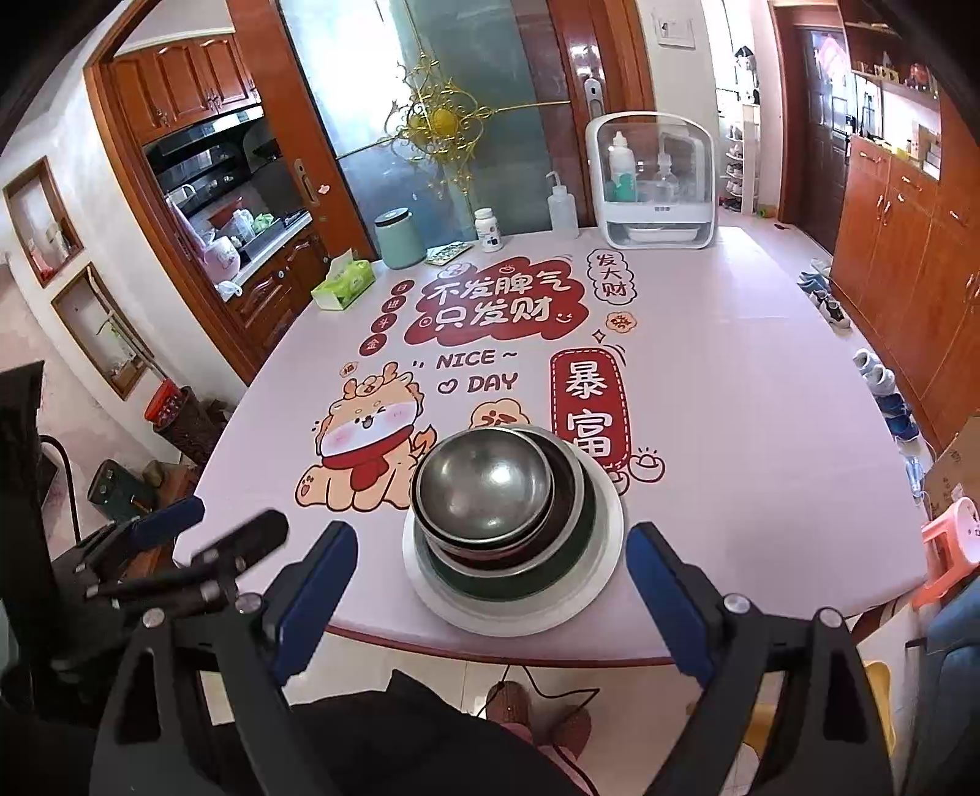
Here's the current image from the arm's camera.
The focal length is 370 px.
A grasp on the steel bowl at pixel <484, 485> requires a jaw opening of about 4.5 in.
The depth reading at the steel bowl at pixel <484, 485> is 12.2 in.
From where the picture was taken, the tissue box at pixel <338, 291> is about 30.2 in away.
